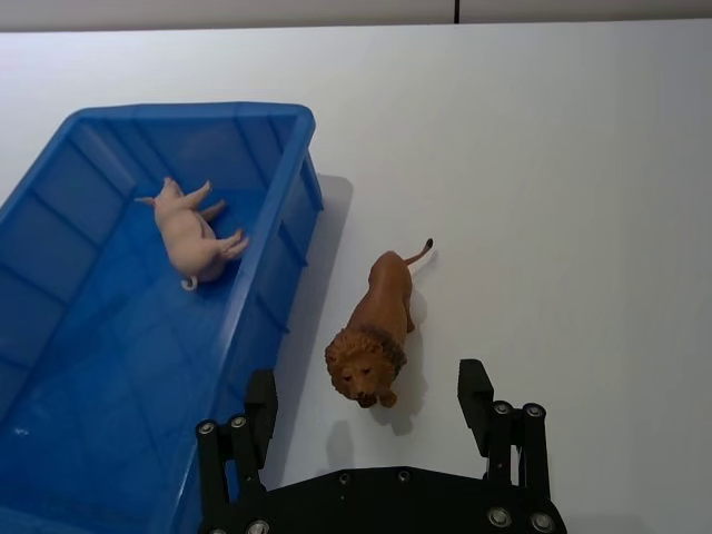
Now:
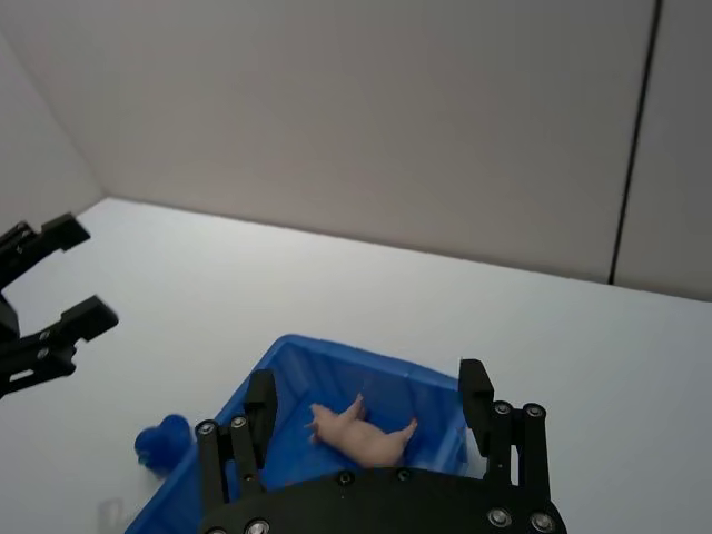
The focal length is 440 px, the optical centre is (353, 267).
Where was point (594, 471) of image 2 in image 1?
[449, 185]
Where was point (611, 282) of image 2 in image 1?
[457, 21]
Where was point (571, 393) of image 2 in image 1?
[423, 125]
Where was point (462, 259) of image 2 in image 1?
[298, 25]
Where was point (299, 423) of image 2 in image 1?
[133, 224]
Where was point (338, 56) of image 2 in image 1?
out of view
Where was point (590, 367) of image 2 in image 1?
[439, 98]
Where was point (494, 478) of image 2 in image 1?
on the gripper
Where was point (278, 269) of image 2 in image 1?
[77, 77]
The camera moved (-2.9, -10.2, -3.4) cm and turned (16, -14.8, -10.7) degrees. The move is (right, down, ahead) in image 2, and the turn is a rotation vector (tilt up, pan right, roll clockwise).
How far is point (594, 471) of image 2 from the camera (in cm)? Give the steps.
Same point in image 1: (449, 185)
Lens distortion: small
Corrected for the turn = (449, 185) rotated by (-16, 14.8, 10.7) degrees = (580, 339)
Parallax in y = 339 - 471 = -132 px
Pixels from centre = 339 - 267 = 72 px
Depth = (focal length * move down - pixels from centre * move ahead) / parallax = (440 * (-10.2) - 72 * (-3.4)) / (-132) = (-4488 - (-244.8)) / (-132) = -4243.2 / (-132) = 32.1 cm
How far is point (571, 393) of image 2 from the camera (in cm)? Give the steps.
Same point in image 1: (423, 125)
Lens distortion: small
Corrected for the turn = (423, 125) rotated by (-16, 14.8, 10.7) degrees = (556, 273)
Parallax in y = 273 - 393 = -120 px
Pixels from centre = 273 - 267 = 6 px
Depth = (focal length * move down - pixels from centre * move ahead) / parallax = (440 * (-10.2) - 6 * (-3.4)) / (-120) = (-4488 - (-20.4)) / (-120) = -4467.6 / (-120) = 37.2 cm
